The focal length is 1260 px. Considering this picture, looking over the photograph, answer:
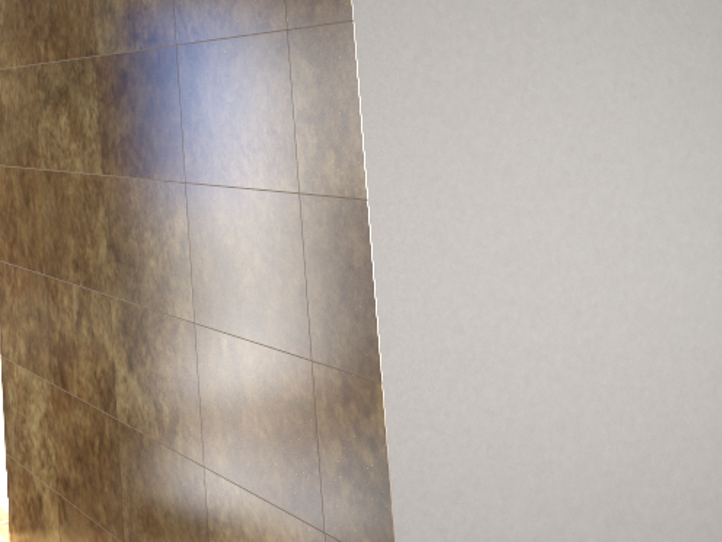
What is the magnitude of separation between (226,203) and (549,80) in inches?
33.0

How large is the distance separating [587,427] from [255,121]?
970 mm

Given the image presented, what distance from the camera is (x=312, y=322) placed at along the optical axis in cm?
282

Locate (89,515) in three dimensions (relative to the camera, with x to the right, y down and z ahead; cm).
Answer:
(-86, 75, 418)

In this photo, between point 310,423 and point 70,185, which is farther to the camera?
point 70,185

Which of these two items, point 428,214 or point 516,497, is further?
point 516,497

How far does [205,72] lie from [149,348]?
887 millimetres

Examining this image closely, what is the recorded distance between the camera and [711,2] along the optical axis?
3.05 metres

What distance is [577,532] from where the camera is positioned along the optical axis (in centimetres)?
292

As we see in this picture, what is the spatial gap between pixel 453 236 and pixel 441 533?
0.58 metres

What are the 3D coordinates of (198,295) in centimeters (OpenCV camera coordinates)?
(-41, 6, 330)

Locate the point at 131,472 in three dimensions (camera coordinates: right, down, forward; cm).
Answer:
(-67, 57, 383)

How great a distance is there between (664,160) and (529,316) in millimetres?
519

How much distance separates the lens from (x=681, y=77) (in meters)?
3.01

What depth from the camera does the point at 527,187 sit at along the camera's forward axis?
2.79 metres

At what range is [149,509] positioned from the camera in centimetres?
374

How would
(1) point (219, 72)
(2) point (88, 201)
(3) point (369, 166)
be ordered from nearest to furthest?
(3) point (369, 166)
(1) point (219, 72)
(2) point (88, 201)

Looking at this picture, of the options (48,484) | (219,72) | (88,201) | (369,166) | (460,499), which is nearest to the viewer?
(369,166)

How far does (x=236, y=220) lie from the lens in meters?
3.07

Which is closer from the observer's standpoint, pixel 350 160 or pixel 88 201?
pixel 350 160

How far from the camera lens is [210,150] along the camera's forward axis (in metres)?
3.14

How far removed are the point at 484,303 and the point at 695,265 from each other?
2.00 feet

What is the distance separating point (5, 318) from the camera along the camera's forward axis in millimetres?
4769
